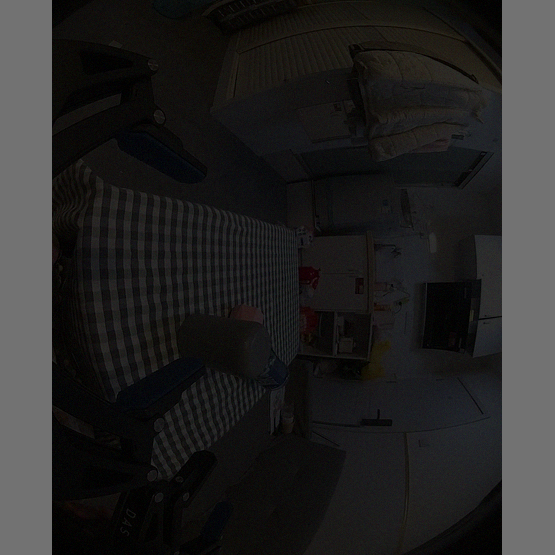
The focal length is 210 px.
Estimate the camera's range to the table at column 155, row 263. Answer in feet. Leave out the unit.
0.7
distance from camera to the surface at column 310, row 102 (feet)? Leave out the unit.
2.9
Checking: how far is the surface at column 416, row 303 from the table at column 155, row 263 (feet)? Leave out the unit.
8.1
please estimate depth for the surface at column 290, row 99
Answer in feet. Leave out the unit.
2.9
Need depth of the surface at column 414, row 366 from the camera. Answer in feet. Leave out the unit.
6.0
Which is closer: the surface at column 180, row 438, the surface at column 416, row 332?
surface at column 180, row 438
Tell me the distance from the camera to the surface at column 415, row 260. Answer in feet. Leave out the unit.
6.3
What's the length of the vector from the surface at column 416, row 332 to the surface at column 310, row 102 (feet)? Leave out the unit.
7.8
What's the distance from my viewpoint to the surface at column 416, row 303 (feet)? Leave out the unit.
6.2
